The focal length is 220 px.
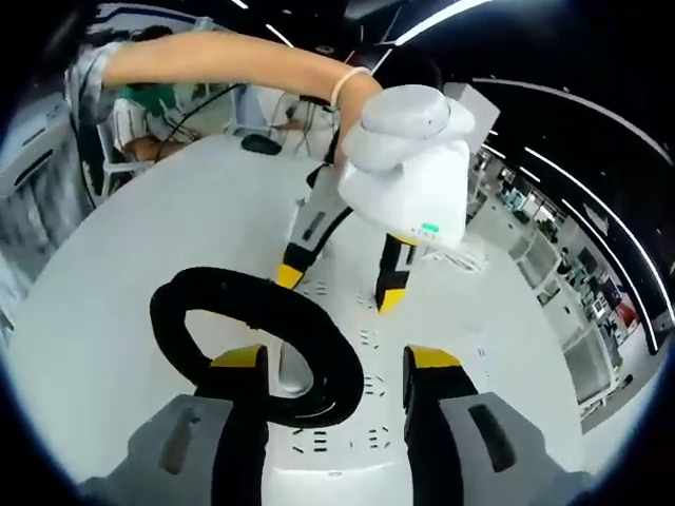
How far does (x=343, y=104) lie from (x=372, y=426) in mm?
242

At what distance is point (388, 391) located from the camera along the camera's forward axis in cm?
16.3

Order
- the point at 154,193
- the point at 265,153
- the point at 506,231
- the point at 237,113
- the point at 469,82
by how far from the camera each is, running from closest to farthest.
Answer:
the point at 154,193 → the point at 265,153 → the point at 237,113 → the point at 506,231 → the point at 469,82

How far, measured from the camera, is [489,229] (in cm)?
226.4

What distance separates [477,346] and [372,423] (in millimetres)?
229

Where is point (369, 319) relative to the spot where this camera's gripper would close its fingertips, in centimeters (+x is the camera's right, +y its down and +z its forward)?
(2.5, 1.9, 10.5)

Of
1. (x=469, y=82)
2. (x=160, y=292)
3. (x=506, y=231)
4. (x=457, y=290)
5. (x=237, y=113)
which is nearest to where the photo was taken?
(x=160, y=292)

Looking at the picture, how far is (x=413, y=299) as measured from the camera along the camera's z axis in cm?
28.9

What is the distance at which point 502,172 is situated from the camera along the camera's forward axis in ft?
12.341

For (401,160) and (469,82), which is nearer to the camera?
(401,160)

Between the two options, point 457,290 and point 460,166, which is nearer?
point 460,166

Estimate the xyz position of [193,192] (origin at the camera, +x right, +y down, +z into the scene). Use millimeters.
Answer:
(-217, -90, 281)

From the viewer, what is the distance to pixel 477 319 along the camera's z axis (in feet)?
1.029

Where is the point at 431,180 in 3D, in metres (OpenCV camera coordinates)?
(0.044, -0.033, 0.093)

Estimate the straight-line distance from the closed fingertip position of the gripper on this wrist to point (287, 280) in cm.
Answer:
10.1

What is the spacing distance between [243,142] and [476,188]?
10.461ft

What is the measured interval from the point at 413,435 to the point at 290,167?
1.644 feet

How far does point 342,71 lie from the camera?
0.429 ft

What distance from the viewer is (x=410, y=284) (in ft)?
1.024

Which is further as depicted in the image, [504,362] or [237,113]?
[237,113]

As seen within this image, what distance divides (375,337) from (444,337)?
0.373 feet

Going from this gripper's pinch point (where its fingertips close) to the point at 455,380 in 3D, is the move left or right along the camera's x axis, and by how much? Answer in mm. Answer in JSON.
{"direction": "right", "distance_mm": 37}

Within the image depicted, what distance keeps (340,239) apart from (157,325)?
0.272m

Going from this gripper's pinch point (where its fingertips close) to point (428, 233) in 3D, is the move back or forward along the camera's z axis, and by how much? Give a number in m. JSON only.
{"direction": "back", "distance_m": 0.026}

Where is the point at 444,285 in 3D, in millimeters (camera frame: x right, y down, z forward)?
(186, 58, 348)

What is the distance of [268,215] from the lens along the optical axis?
1.022 feet

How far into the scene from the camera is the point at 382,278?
22.0cm
